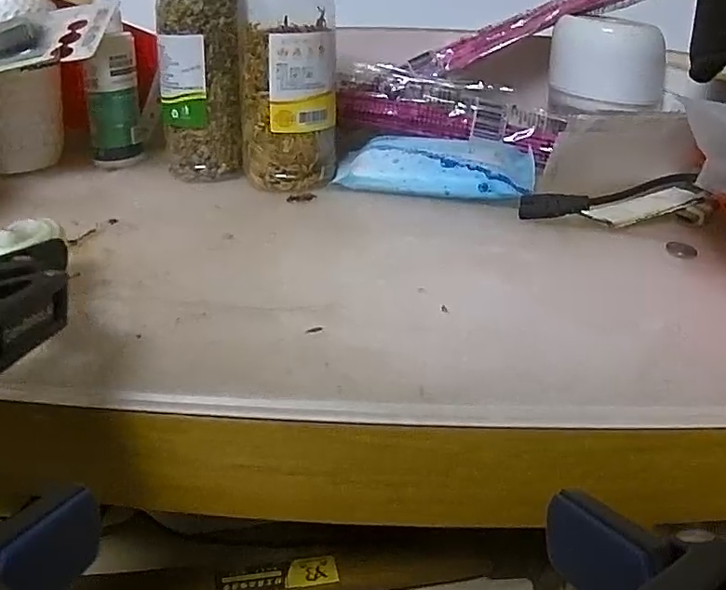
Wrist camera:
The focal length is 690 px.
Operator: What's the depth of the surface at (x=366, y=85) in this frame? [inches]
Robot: 18.5 in
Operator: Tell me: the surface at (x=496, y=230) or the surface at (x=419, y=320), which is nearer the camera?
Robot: the surface at (x=419, y=320)
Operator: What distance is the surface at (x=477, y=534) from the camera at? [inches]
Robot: 14.6 in
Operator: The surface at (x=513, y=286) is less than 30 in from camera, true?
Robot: yes
